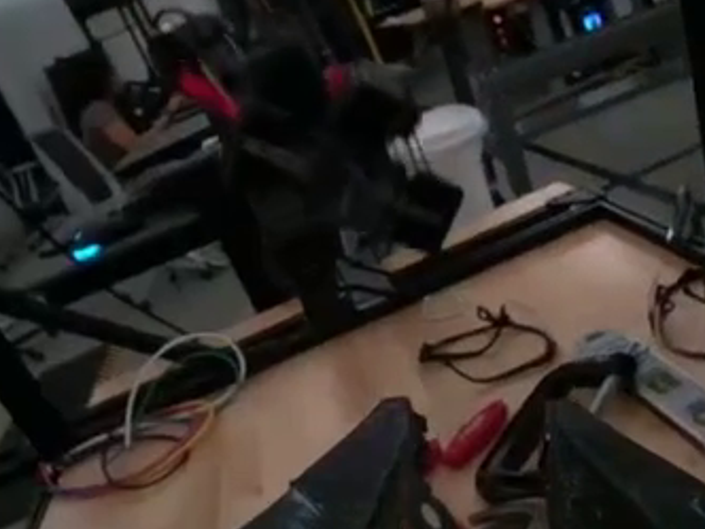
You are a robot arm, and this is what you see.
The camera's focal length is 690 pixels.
What depth does the camera see the spot at (x=24, y=496) at?
0.833 m
What is the Euclidean distance between the spot at (x=410, y=328) and the spot at (x=268, y=462)?
0.234 m
How much distance separates the camera from the spot at (x=268, y=462)?
0.663 m
Which is the more faraway one, the spot at (x=410, y=328) or the spot at (x=614, y=404)?
the spot at (x=410, y=328)
Between the spot at (x=674, y=117) and the spot at (x=430, y=466), which is at greater depth?
the spot at (x=674, y=117)
How far is the spot at (x=461, y=111) from where the picture was taken?
2.932 m
